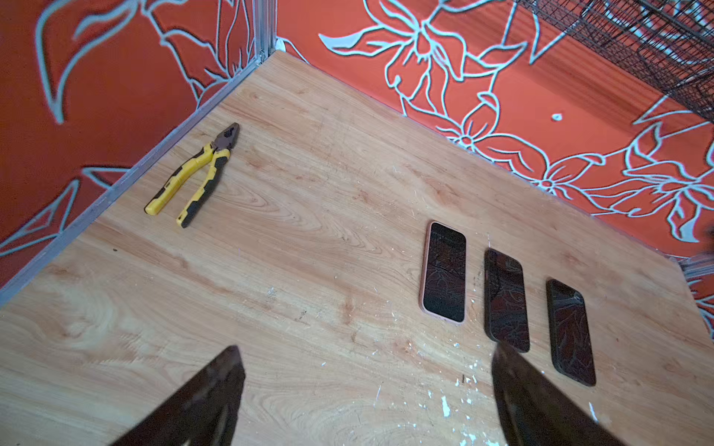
> what is distance between the wooden table seen at (309, 193) and the point at (343, 62)
In inches, please.
12.9 in
> Depth-wise, which is further back, the pliers seen at (179, 178) or the pink case seen at (424, 270)?
The pink case
> Need to know the nearer one: the wooden table seen at (309, 193) or the point at (283, 353).
The point at (283, 353)
> Which one is closer to the lens, the point at (571, 84) or the point at (93, 126), in this image?
The point at (93, 126)
> Relative to the camera, is the point at (155, 385) nearer than the point at (659, 165)? Reply YES or NO.
YES
> What's the depth to the point at (163, 218) in inches?
12.6 in
> the depth at the point at (343, 62) in inches?
22.0 in
> How far apart are the point at (659, 165) and the pliers seen at (179, 178) in real space, point to point in inches?
34.9 in
